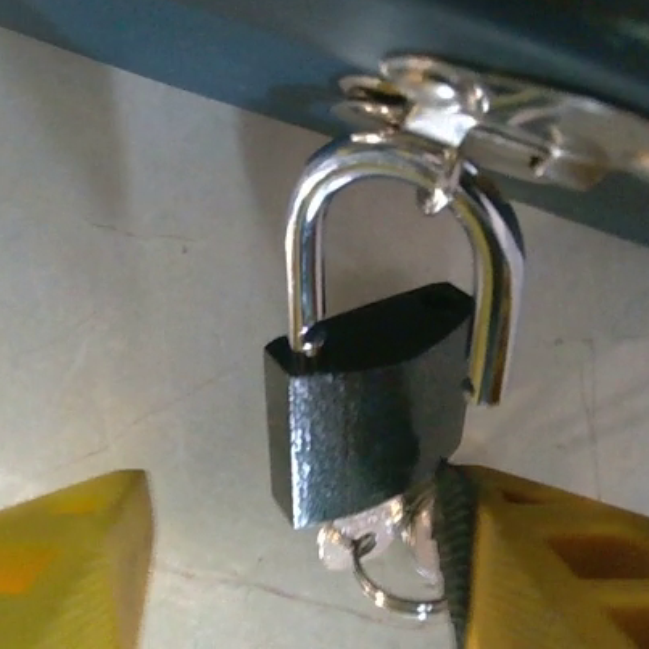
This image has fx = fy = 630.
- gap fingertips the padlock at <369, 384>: 25 millimetres
